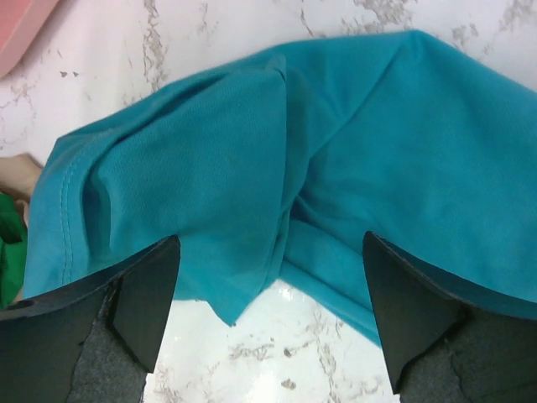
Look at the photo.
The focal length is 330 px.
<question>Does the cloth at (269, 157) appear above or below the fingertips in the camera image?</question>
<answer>above</answer>
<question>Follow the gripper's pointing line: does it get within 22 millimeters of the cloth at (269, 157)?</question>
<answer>yes</answer>
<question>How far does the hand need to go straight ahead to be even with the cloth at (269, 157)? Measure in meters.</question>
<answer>~0.045 meters</answer>
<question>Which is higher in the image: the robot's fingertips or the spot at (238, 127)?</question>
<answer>the spot at (238, 127)</answer>
